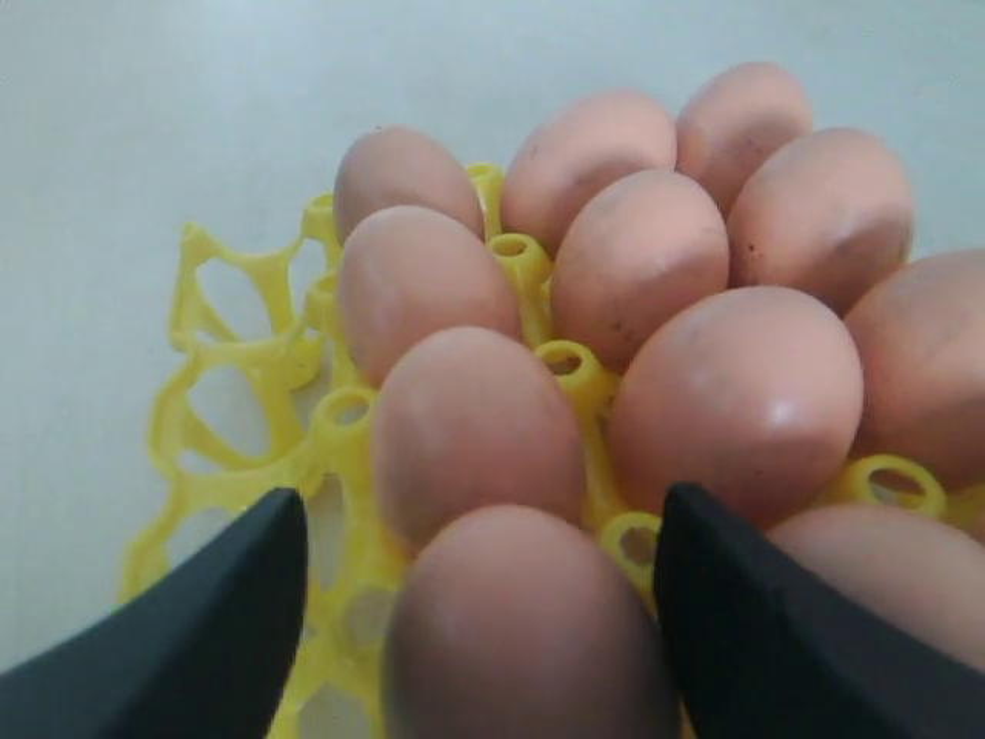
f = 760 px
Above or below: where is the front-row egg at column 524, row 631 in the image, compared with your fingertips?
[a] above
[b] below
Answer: [b]
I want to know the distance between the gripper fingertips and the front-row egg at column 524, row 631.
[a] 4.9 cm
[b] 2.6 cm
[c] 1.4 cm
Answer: [b]
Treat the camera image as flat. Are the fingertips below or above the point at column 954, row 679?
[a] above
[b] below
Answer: [a]
